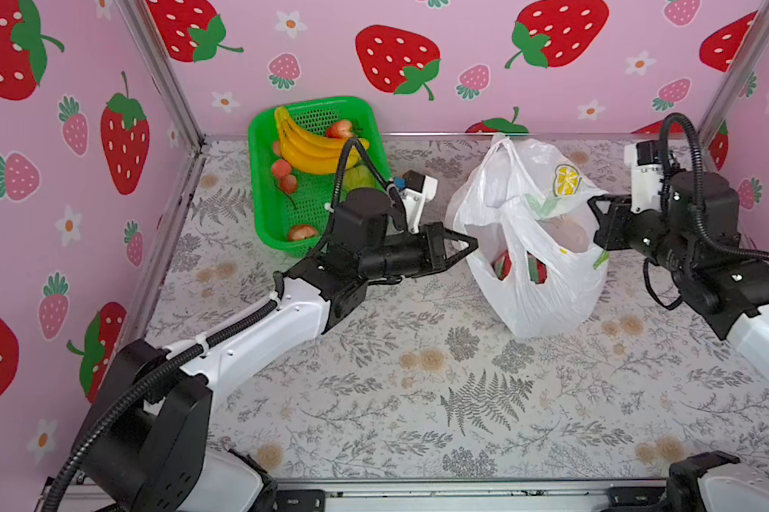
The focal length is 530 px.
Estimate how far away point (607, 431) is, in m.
0.835
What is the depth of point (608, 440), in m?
0.826
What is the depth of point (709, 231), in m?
0.567
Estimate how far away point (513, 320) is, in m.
0.841
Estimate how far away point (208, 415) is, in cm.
44.9
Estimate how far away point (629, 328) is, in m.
0.945
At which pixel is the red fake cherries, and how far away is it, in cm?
(281, 169), 113.3 cm
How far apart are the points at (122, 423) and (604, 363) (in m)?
0.729
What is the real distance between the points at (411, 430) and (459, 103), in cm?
68.6
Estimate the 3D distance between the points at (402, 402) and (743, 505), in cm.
47.5
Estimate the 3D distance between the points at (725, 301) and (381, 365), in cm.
55.6
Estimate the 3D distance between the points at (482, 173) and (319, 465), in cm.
50.5
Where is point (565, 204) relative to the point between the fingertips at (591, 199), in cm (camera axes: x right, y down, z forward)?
-3.5, 0.8, 0.9
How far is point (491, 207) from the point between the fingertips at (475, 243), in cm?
6.2
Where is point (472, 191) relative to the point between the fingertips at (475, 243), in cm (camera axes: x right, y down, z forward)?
-0.5, -7.6, -0.6
